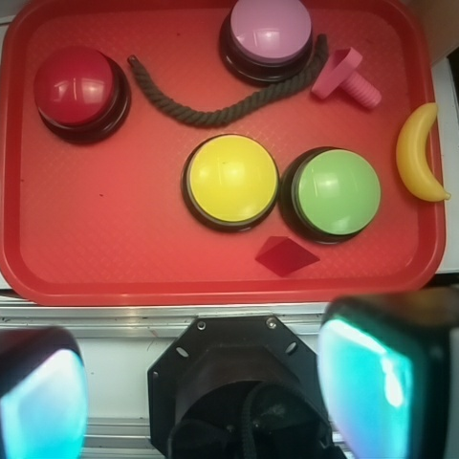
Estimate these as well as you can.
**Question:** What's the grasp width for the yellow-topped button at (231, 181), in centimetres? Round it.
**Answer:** about 8 centimetres

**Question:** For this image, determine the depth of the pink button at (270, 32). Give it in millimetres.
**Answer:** about 260 millimetres

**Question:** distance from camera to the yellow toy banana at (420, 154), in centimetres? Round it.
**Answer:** about 27 centimetres

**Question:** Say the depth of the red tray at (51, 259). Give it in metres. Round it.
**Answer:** about 0.29 metres

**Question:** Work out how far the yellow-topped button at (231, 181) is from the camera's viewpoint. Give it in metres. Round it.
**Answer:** about 0.26 metres

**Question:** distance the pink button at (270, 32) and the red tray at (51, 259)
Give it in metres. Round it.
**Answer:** about 0.28 metres

